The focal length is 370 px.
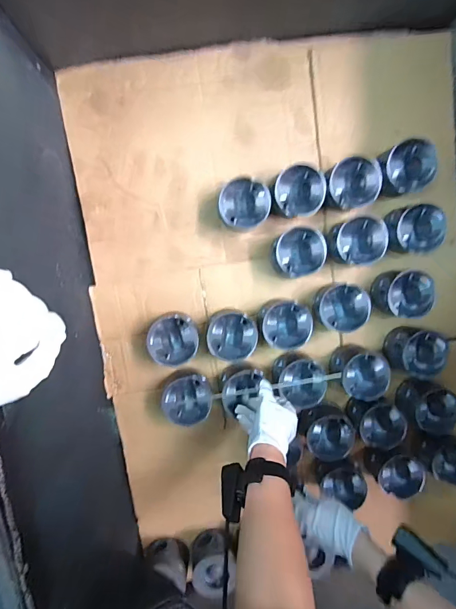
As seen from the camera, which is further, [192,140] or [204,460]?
[204,460]

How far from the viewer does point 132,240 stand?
0.679 meters

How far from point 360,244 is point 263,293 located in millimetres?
200

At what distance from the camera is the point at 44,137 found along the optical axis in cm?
57.1

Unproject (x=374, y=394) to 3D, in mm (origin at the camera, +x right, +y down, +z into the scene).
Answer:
(266, 162, 662)

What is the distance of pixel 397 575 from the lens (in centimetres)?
50.6

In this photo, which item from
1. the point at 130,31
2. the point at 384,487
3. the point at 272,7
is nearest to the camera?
the point at 130,31

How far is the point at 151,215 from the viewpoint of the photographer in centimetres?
68.0

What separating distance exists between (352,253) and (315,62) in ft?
1.145

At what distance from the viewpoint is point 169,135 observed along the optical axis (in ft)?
2.175

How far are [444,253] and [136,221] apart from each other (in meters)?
0.609

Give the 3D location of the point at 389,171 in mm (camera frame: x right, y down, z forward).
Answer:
(276, -226, 625)

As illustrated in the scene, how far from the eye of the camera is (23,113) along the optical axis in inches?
19.82

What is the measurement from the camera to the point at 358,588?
0.658 metres

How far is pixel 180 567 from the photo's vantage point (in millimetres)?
709

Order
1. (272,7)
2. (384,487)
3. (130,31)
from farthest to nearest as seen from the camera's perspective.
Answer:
(384,487) > (272,7) > (130,31)

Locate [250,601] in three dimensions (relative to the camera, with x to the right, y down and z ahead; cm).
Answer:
(2.1, 28.6, 35.4)

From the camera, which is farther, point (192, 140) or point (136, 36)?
point (192, 140)

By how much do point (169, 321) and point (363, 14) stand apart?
627mm

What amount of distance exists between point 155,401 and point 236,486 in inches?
10.58

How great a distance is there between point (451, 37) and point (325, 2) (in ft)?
0.779

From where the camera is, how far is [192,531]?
768mm

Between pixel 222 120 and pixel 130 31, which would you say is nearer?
pixel 130 31
